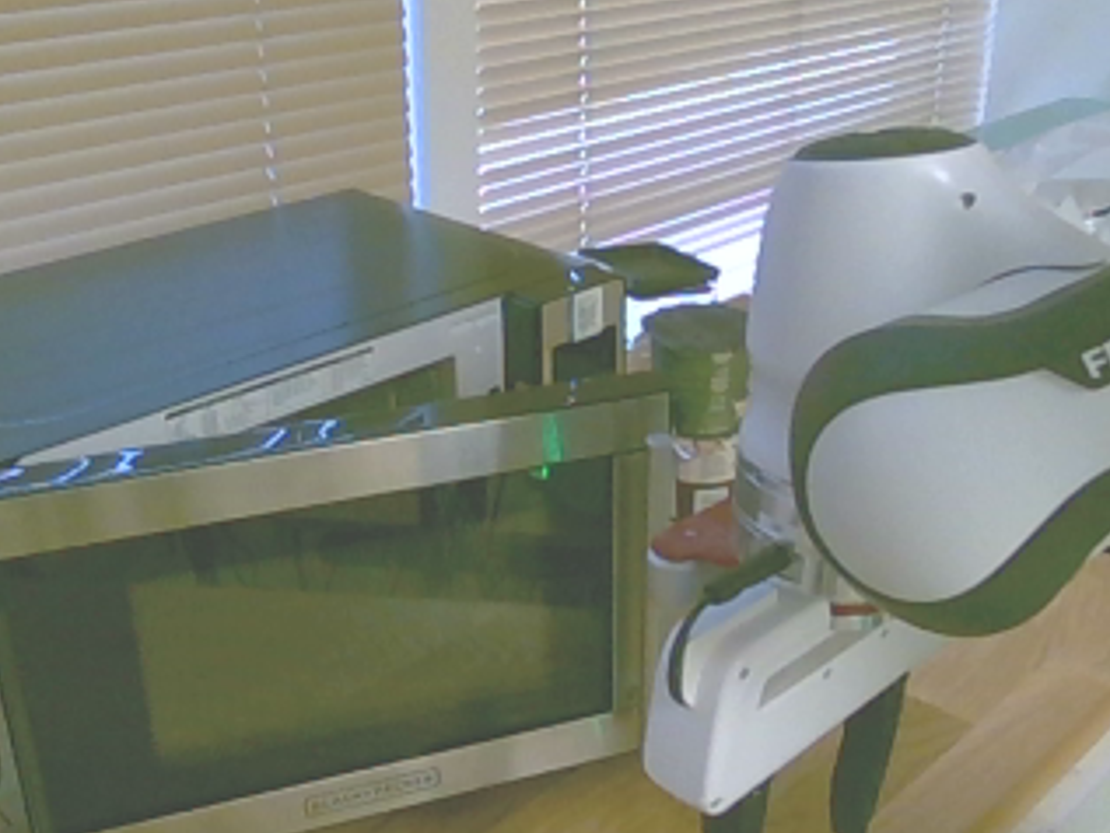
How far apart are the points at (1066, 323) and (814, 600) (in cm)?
20.8
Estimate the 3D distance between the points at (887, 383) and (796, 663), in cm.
18.8
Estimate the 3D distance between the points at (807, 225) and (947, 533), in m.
0.15
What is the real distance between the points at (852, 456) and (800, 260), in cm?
11.8
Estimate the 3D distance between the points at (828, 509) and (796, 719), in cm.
17.3
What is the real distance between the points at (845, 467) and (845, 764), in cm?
30.0
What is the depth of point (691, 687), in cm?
53.3
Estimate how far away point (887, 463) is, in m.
0.41
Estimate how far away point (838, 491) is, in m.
0.42
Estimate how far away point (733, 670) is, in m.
0.53
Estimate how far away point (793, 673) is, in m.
0.56
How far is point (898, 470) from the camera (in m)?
0.41
